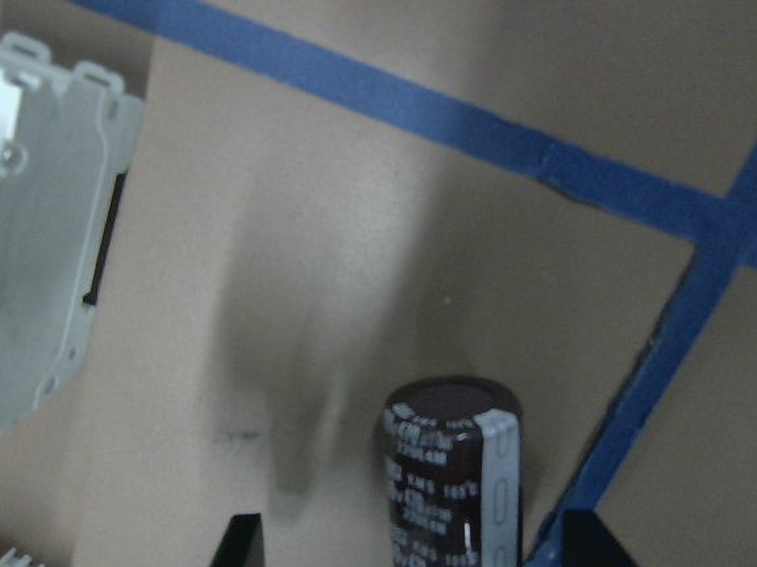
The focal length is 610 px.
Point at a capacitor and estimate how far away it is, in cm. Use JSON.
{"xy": [453, 433], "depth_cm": 12.7}
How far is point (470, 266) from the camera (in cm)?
14.4
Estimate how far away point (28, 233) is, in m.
0.119
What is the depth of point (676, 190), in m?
0.132
